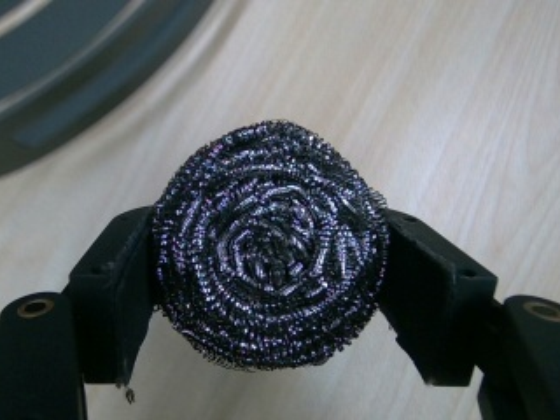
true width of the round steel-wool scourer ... 45 mm
